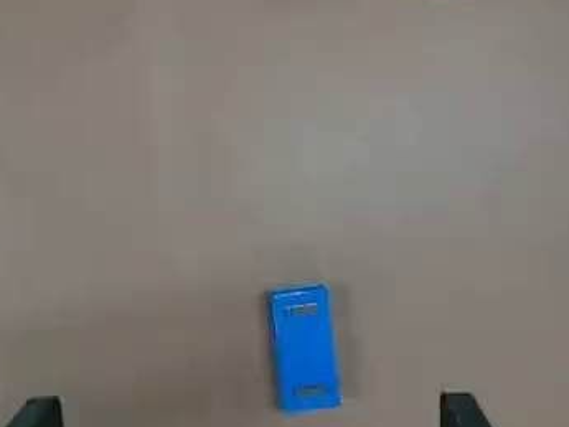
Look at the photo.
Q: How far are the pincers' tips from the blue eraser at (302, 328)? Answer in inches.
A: 16.6 inches.
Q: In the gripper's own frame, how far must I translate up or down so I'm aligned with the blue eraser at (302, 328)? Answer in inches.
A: 5.1 inches down.
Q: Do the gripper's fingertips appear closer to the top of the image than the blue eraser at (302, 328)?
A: No.
